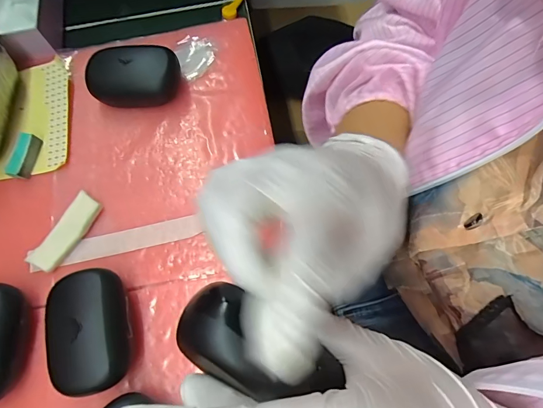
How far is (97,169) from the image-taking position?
12.92 inches

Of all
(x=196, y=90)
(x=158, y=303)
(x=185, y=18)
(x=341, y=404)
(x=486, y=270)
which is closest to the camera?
(x=341, y=404)

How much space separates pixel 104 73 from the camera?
325 millimetres

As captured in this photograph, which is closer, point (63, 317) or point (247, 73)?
point (63, 317)

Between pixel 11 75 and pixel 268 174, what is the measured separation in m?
0.328

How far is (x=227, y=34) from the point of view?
0.377 meters

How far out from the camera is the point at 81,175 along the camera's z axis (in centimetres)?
32.5

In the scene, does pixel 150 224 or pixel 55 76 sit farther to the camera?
pixel 55 76

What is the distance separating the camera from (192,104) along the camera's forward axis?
1.158 ft

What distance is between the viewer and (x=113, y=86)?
1.074 ft

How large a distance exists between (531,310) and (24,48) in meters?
0.463

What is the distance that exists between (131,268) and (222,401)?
180 mm

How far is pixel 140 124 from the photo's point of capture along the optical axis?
34.5cm

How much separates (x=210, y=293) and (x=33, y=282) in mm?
220

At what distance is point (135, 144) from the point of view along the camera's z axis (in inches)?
13.34

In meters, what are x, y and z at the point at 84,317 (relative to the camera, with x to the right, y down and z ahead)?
(-0.131, 0.079, 0.253)

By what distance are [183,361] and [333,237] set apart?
188mm

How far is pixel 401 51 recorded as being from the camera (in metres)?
0.251

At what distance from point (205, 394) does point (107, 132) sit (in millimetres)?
271

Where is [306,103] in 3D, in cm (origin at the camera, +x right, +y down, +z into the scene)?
(2.9, -8.4, 29.9)

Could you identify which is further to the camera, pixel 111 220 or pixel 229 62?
pixel 229 62

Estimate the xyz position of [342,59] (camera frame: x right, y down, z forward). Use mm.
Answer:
(53, -109, 271)

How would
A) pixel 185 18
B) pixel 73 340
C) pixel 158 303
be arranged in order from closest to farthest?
1. pixel 73 340
2. pixel 158 303
3. pixel 185 18
